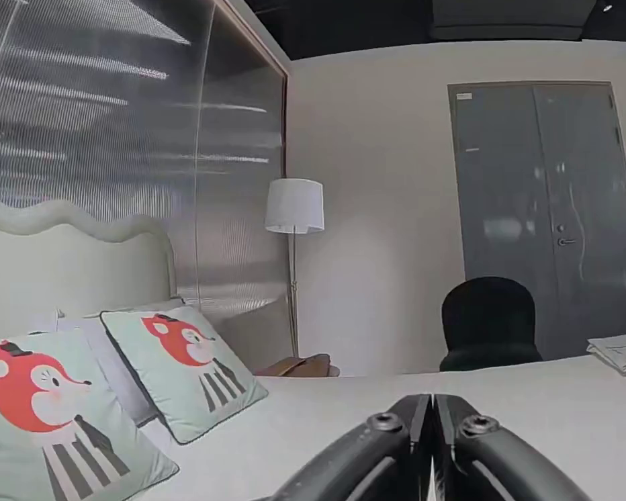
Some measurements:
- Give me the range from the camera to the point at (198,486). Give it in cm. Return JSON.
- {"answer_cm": 64.5}
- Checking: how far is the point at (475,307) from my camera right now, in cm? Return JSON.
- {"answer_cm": 180.7}
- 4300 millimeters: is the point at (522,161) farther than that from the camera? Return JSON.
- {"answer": false}
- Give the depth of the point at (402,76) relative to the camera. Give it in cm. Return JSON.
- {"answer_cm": 283.9}
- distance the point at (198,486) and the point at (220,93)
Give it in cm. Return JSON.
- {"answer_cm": 211.7}
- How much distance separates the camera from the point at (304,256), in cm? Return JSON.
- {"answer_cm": 296.6}
